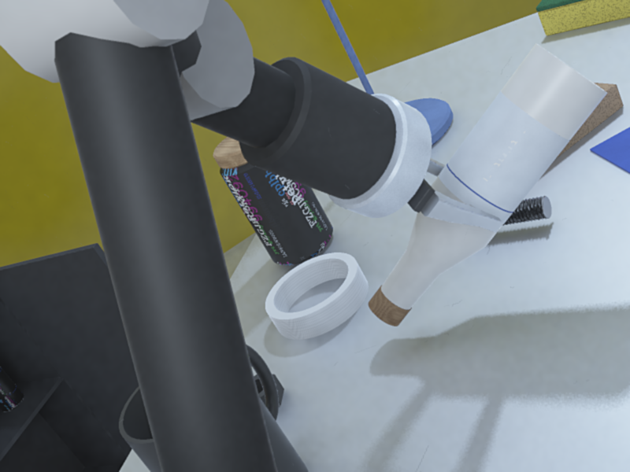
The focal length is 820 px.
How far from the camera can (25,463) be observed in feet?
5.801

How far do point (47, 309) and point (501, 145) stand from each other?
1.224m

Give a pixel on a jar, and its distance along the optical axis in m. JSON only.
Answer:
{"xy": [275, 208], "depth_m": 0.804}

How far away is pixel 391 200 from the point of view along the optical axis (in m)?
0.522

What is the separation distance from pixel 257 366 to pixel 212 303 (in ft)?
0.886

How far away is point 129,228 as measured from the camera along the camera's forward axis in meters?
0.327

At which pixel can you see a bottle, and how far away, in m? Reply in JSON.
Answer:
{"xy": [492, 172], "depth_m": 0.570}

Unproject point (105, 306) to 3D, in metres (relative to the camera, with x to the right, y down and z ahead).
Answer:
(-0.386, 0.130, 1.511)

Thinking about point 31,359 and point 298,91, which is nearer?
point 298,91

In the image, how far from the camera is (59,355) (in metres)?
1.669

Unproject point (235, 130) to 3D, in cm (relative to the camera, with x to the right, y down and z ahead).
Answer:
(-4.5, -6.0, 46.5)

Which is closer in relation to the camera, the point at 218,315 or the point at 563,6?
the point at 218,315

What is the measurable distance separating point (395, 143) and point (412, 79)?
0.650 m

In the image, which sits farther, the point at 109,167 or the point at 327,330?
the point at 327,330

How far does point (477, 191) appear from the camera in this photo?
0.576 m

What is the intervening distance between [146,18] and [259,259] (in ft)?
1.934

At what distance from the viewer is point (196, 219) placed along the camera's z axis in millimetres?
335

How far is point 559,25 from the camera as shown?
3.342 ft

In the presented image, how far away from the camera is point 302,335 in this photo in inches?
28.21
